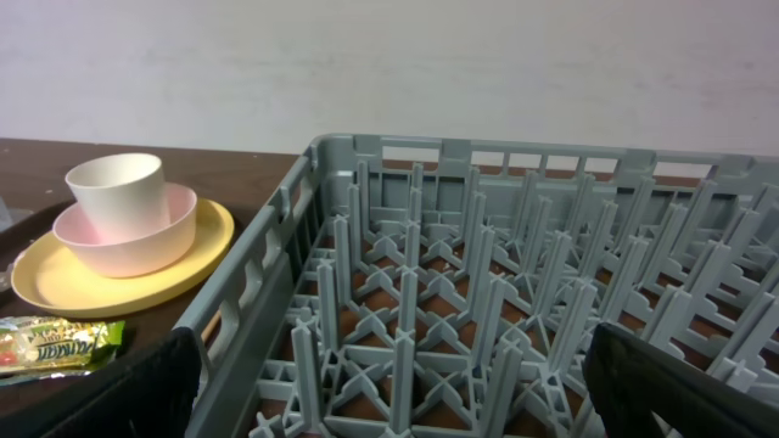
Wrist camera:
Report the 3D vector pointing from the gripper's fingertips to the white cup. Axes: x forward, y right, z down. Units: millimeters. (225, -230, -58)
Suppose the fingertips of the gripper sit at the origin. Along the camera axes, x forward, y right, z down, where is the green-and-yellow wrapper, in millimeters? (191, -247, 57)
